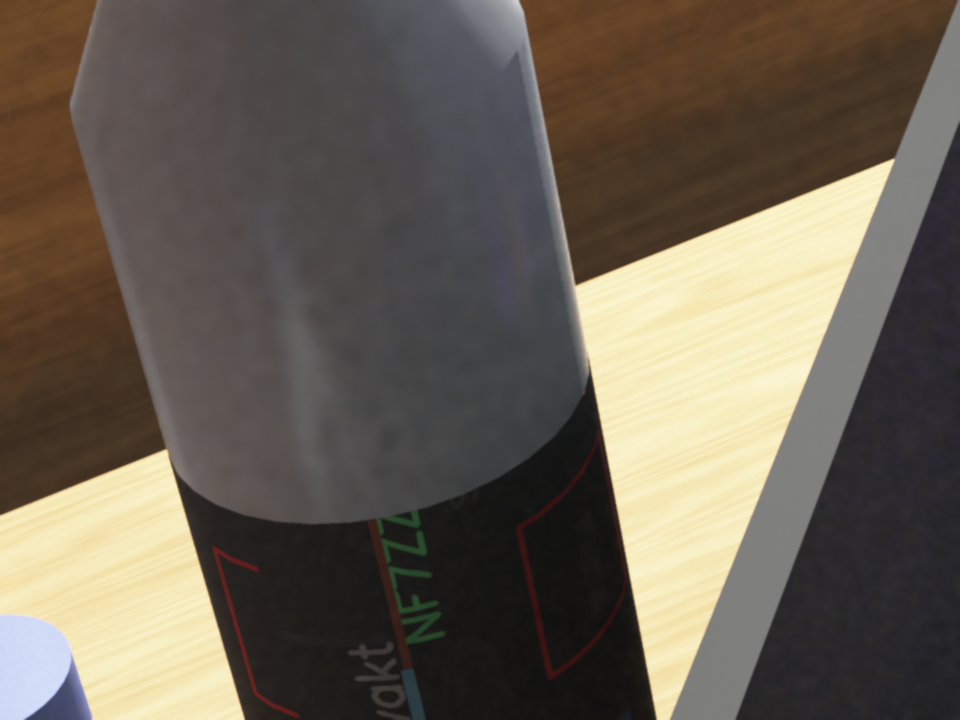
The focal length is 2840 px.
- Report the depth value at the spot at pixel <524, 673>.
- About 57.2 cm.
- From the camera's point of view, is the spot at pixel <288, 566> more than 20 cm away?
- Yes.
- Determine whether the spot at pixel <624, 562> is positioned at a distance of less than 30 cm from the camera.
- No.
